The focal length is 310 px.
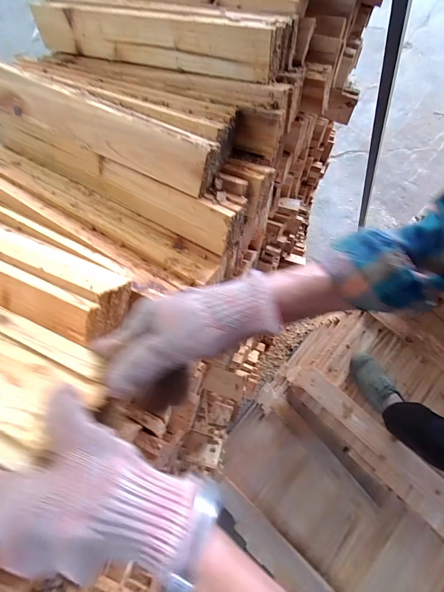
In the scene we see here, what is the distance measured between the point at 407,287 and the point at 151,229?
38.7cm

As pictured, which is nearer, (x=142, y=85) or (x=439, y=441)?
(x=142, y=85)

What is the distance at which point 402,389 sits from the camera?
0.985 meters

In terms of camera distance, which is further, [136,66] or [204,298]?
[136,66]

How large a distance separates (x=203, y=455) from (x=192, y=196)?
737mm

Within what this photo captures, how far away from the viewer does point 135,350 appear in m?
0.234

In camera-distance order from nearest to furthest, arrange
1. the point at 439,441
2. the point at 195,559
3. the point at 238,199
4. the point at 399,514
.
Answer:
the point at 195,559
the point at 238,199
the point at 439,441
the point at 399,514

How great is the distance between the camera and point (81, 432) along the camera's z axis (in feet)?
0.722

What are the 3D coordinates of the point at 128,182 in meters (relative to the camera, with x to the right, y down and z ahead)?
(-0.151, -0.188, 0.492)

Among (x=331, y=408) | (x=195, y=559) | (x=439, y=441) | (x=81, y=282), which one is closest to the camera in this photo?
(x=195, y=559)

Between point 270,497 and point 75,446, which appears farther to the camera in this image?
point 270,497

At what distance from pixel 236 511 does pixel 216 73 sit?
1.405 metres

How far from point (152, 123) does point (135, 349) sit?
358 millimetres

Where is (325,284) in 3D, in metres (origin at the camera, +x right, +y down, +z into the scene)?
(0.089, -0.011, 0.261)

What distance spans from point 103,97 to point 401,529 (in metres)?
1.591

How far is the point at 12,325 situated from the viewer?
30.4 centimetres

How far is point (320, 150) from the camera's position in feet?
3.247

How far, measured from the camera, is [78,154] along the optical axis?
0.510 m

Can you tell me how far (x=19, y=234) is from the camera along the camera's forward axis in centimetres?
44.3

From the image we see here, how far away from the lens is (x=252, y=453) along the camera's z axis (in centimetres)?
129.2

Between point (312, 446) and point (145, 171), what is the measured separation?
4.015ft

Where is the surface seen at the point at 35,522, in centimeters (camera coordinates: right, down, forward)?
(-10.3, 12.3, 19.6)

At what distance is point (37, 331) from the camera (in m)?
0.300
